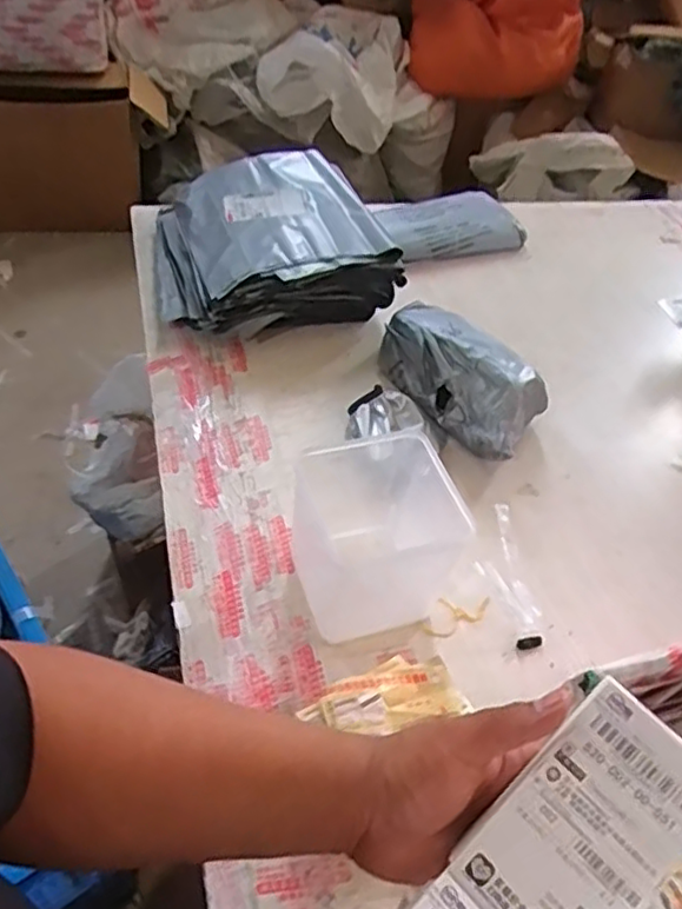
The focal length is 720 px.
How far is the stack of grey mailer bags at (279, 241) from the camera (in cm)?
115.1
